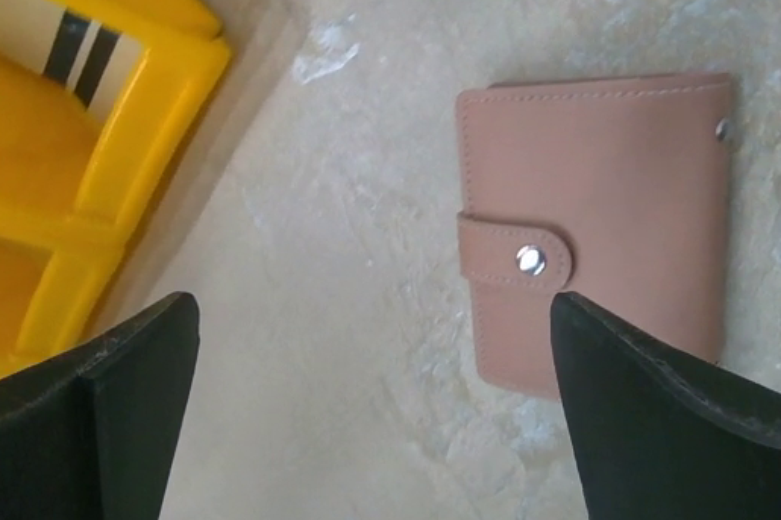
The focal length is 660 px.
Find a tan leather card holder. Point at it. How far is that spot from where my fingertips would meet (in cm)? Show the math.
Where the fingertips would meet: at (373, 307), depth ≈ 15.0 cm
Tan leather card holder: at (593, 217), depth ≈ 19.5 cm
Forward = object depth - fingertip depth = 19.5 - 15.0 = 4.5 cm
Right of the fingertips ≈ 6.5 cm
Down from the fingertips ≈ -2.2 cm
Total distance = √(forward² + right² + down²) = √(4.5² + 6.5² + (-2.2)²) = 8.2 cm
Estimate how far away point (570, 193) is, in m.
0.197
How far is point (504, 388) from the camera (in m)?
0.232
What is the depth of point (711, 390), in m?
0.090
